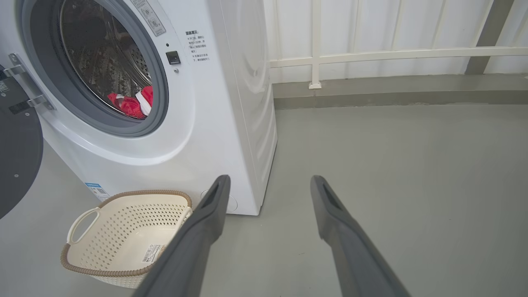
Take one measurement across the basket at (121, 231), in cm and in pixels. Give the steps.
Real size ≈ 23.0 cm
Opposite edges: (90, 275), (152, 190)
Size in the image = √((152 - 90)² + (275 - 190)²) = 105 px
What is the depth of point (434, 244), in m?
0.46
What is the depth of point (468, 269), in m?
0.40
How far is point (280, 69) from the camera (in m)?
1.22
